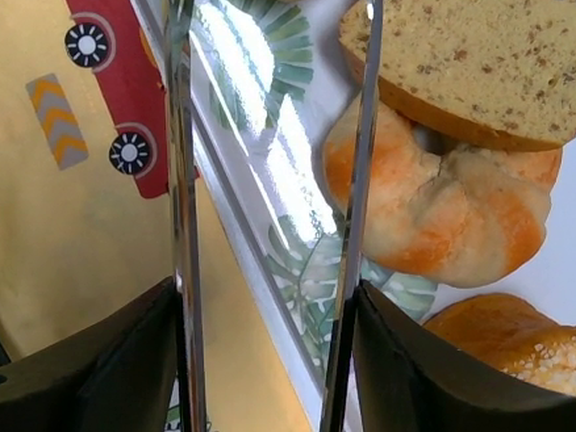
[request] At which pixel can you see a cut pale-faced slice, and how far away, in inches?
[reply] (487, 41), 8.4 in
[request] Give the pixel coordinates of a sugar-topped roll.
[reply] (551, 349)
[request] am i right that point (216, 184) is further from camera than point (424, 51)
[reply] yes
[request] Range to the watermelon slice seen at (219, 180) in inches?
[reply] no watermelon slice in view
